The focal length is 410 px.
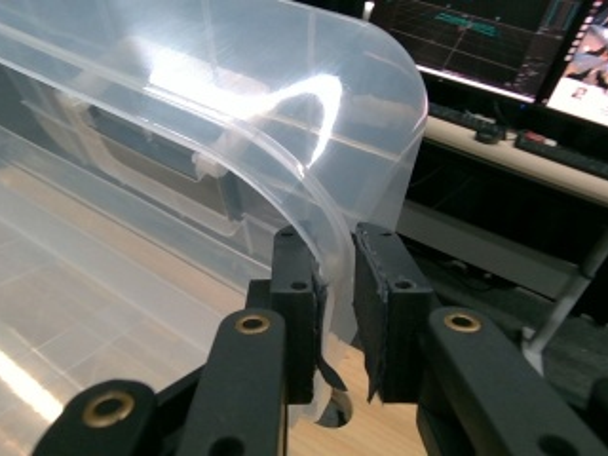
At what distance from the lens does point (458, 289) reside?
73.83 inches

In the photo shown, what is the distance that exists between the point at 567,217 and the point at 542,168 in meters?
0.778

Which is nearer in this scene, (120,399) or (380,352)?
(120,399)

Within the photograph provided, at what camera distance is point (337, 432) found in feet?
1.147

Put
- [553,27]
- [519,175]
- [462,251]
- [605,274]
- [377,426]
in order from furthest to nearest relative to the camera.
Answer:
[605,274]
[462,251]
[553,27]
[519,175]
[377,426]

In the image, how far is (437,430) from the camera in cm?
7.2

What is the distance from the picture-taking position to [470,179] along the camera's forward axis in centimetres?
174.6

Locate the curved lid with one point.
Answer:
[278, 114]

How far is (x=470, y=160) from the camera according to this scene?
38.26 inches

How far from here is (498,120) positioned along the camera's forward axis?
4.795 feet

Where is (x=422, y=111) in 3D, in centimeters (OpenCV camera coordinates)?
(5.2, -5.1, 18.1)

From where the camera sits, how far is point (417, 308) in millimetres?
78

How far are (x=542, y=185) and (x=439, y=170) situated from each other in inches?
33.83

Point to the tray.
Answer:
[40, 247]

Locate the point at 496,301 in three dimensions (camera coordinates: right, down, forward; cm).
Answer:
(86.7, 32.9, 186.1)

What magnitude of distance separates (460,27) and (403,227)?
742mm

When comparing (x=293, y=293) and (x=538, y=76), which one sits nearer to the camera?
(x=293, y=293)

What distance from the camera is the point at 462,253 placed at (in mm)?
1617

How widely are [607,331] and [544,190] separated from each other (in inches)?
54.24
